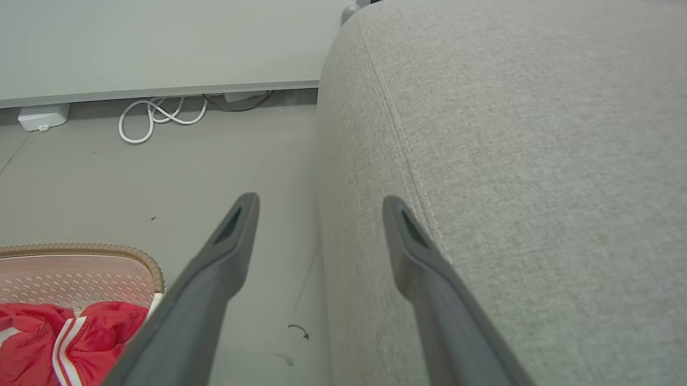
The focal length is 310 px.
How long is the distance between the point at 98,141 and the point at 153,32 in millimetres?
275

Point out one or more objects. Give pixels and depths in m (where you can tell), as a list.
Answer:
- white box (42, 117): 0.639 m
- basket (46, 251): 0.312 m
- white cable (154, 117)
- seat (553, 152): 0.167 m

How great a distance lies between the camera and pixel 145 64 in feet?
1.97

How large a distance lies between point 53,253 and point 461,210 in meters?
0.42

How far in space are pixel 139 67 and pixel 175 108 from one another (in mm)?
129

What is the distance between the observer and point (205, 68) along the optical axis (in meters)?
0.64

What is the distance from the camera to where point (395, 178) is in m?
0.19

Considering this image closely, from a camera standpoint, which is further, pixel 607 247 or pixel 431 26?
pixel 431 26

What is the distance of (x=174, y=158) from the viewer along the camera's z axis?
24.61 inches

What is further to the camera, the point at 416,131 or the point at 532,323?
the point at 416,131

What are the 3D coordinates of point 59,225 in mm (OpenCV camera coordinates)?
(-498, 58, 502)

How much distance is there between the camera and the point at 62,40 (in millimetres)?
532

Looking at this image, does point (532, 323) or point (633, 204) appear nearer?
point (532, 323)

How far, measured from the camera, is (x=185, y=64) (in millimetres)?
618

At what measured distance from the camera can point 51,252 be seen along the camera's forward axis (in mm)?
316

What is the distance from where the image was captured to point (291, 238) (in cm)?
52.7

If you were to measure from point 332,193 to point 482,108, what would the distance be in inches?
5.30

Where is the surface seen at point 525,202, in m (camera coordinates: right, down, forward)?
(0.086, 0.005, 0.151)
